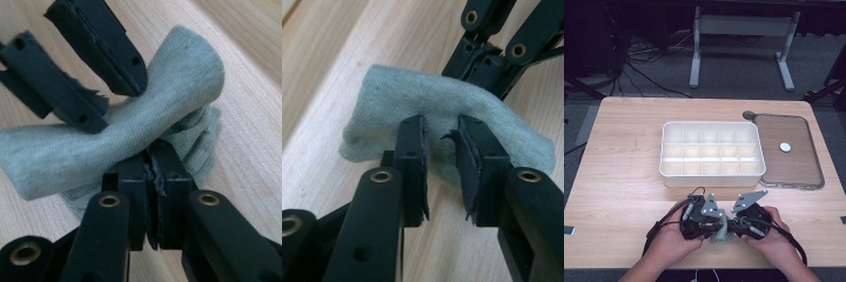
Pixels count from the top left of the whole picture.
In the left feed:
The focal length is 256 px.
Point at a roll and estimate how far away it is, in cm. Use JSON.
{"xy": [107, 141], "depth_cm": 7.2}
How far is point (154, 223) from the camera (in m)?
0.068
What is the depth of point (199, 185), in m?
0.111
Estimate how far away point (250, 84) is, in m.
0.128
